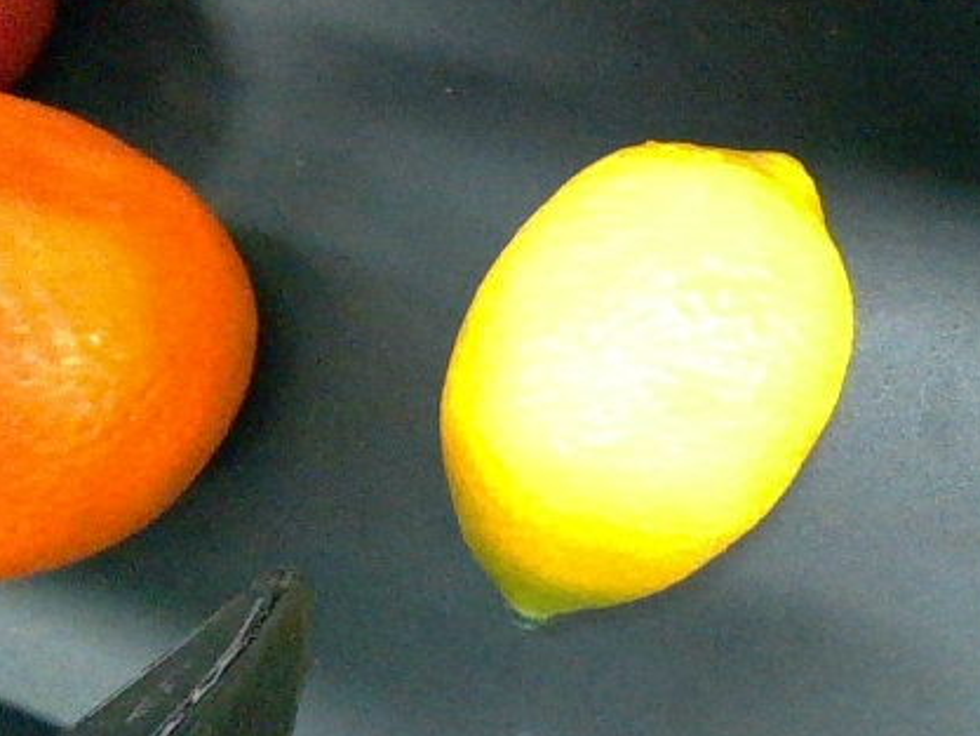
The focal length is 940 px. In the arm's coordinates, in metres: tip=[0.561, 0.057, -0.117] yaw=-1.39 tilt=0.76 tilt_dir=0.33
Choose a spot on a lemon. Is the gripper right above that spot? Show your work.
Lemon: pixel (647, 372)
Where the gripper would land: (698, 608)
Offset right in the picture ≈ -0.004 m
Offset up in the picture ≈ 0.032 m
Picture right, in the arm's axes = (cos(yaw), sin(yaw)) = (cos(-1.39), sin(-1.39)) = (0.180, -0.984)
Picture up, in the arm's axes = (-sin(yaw), cos(yaw)) = (0.984, 0.180)
Move = offset right × picture right + offset up × picture up = -0.004 × (0.180, -0.984) + 0.032 × (0.984, 0.180) = (0.031, 0.010) m
Target = tip + move = (0.561, 0.057) + (0.031, 0.010) = (0.592, 0.067) m
Distance to move = √(0.031² + 0.010²) = 0.033 m
Lined up (within 0.02 m)? 0.033 ≥ 0.02, so no
